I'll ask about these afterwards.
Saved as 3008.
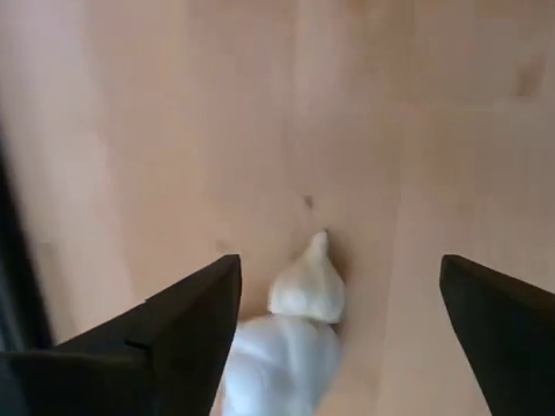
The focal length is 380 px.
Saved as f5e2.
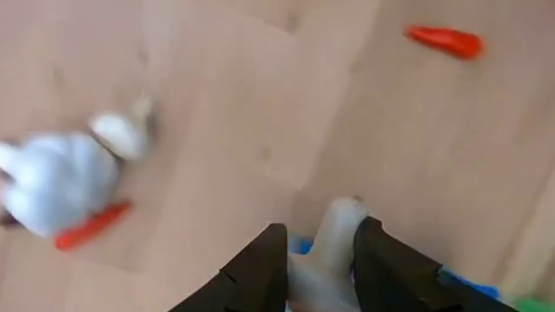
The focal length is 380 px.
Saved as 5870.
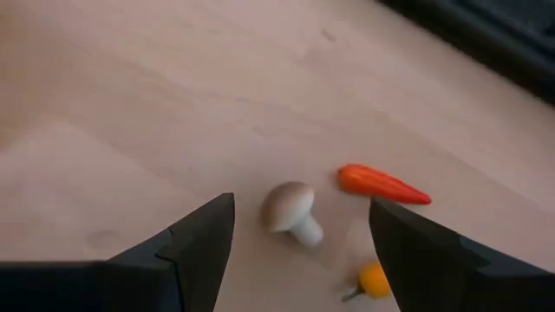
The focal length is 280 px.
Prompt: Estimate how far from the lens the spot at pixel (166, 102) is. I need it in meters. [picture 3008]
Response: Approximately 0.171 m.

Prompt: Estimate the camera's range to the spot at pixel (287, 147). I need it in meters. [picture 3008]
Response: 0.161 m.

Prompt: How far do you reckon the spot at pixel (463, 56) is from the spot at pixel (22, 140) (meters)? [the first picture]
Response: Estimated: 0.210 m.

